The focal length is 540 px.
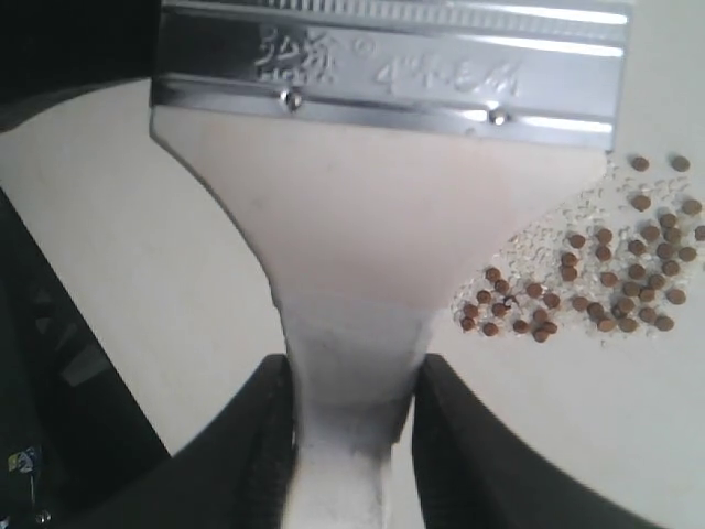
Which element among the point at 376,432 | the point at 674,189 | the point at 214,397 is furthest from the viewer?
the point at 214,397

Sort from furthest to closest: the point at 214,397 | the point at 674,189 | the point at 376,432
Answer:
the point at 214,397
the point at 674,189
the point at 376,432

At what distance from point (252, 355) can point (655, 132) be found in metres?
0.273

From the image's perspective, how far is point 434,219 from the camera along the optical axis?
93 millimetres

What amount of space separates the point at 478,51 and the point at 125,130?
0.378 m

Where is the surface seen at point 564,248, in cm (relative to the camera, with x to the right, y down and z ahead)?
(11.5, 0.3, 29.4)

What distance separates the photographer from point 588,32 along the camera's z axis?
0.088m

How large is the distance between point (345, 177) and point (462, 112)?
0.072 ft

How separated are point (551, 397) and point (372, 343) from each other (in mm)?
230

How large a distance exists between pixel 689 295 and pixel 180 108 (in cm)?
27.4

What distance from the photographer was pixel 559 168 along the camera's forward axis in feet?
0.295

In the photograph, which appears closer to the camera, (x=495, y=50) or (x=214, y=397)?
(x=495, y=50)

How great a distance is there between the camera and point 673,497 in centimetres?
27.5

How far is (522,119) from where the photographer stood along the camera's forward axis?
0.292ft

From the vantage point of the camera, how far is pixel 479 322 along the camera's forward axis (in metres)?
0.303

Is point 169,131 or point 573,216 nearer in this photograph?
point 169,131

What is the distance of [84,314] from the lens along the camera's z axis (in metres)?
0.416

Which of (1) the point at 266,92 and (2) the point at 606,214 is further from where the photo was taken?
(2) the point at 606,214

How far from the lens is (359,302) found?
97 millimetres

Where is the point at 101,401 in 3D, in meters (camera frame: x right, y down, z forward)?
(-0.189, 0.120, 0.416)

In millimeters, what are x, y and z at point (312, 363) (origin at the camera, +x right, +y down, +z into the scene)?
(-7, 22, 100)

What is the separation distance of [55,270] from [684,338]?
428 millimetres

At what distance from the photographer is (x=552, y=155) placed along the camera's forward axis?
3.53 inches
